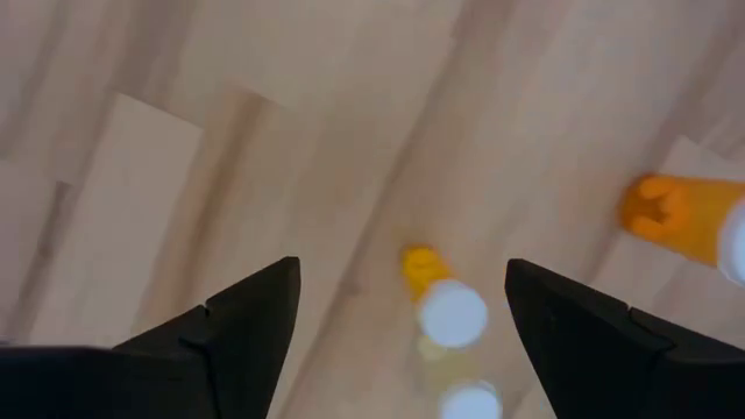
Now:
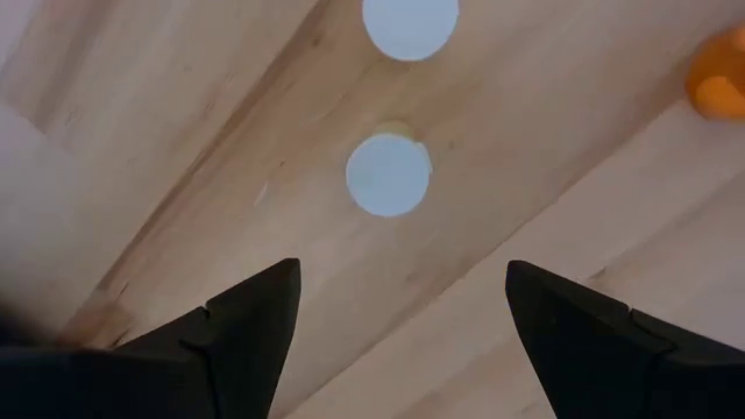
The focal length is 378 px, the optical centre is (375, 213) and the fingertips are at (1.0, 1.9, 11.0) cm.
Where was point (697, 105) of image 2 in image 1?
[636, 233]
